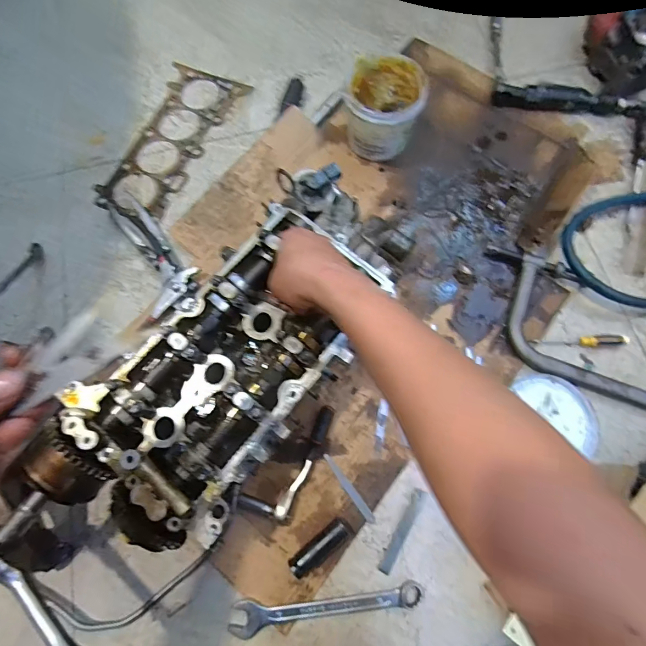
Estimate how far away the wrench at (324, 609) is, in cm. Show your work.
Edges: (230, 620), (420, 599)
Real size parallel to the image plane ≈ 22.2 cm
Apparent size = √((420 - 230)² + (620 - 599)²) = 191 px
Focal length ≈ 400 px
Depth = focal length · real size / apparent size = 400 · 22.2 / 191 = 46.5 cm
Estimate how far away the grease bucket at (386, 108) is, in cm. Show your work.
Edges: (382, 55), (382, 162)
Real size parallel to the image plane ≈ 17.1 cm
Apparent size = 162 - 55 = 107 px
Depth = focal length · real size / apparent size = 400 · 17.1 / 107 = 63.9 cm
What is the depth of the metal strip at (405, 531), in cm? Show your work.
Edges: (422, 489), (382, 573)
Real size parallel to the image plane ≈ 11.4 cm
Apparent size = √((422 - 382)² + (573 - 489)²) = 93 px
Depth = focal length · real size / apparent size = 400 · 11.4 / 93 = 49.0 cm
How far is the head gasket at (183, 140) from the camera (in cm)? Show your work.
Edges: (195, 68), (106, 208)
Real size parallel to the image plane ≈ 29.2 cm
Apparent size = √((195 - 106)² + (208 - 68)²) = 166 px
Depth = focal length · real size / apparent size = 400 · 29.2 / 166 = 70.4 cm
